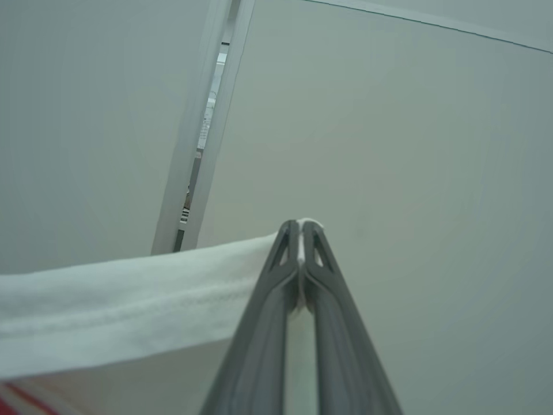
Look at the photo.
- range to the surface at (x=490, y=69): 20.8in
- the surface at (x=98, y=102) observed depth: 22.9in
- depth of the surface at (x=2, y=144): 19.5in
- viewer distance to the surface at (x=255, y=15): 22.5in
